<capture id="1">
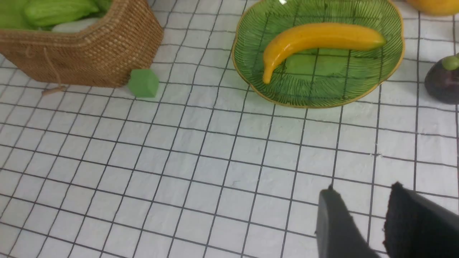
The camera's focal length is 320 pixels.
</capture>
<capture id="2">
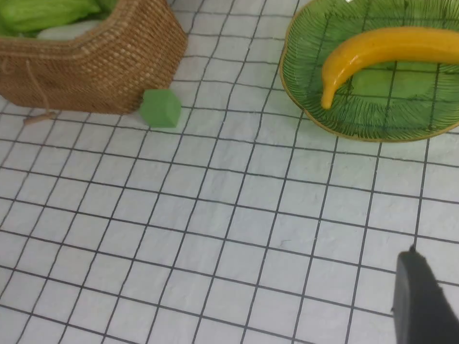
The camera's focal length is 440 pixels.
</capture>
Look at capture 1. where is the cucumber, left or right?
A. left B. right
A
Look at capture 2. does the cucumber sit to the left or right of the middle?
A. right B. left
B
